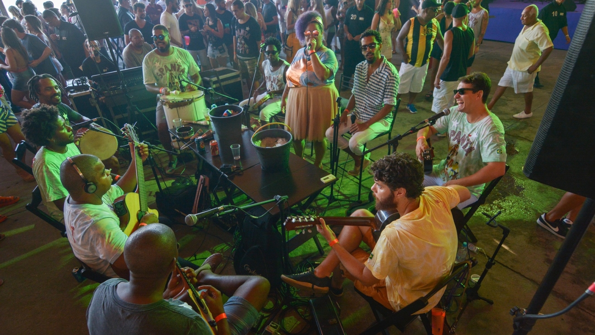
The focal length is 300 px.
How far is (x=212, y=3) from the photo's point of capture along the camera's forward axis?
23.5ft

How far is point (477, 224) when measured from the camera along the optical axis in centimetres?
331

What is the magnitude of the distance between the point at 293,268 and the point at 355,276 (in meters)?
1.15

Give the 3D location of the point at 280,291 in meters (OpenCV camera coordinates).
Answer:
(-0.15, 1.10, 2.66)

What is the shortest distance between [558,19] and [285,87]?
528 cm

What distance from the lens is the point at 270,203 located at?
8.16ft

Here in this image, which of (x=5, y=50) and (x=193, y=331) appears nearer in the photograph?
(x=193, y=331)

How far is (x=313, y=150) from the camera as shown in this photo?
4.96 m

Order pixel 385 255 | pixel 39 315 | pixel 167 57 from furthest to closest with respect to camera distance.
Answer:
pixel 167 57 > pixel 39 315 > pixel 385 255

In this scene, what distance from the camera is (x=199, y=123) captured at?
12.7 ft

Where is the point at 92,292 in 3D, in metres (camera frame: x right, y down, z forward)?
(-1.94, 1.18, 2.84)

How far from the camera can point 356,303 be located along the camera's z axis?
259 cm

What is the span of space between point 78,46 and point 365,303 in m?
7.36

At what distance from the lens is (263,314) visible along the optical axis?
100.0 inches

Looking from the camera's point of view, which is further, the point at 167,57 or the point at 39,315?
the point at 167,57

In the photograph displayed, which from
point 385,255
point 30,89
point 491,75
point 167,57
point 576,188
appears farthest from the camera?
point 491,75

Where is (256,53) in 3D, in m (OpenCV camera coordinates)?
(-0.84, -2.36, 6.24)

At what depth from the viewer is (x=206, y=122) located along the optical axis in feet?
12.7

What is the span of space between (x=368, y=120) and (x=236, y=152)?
1741 millimetres

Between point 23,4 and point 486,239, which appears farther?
point 23,4

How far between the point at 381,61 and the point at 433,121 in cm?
122

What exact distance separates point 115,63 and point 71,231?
4166mm

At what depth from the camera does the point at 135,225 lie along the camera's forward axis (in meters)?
2.44
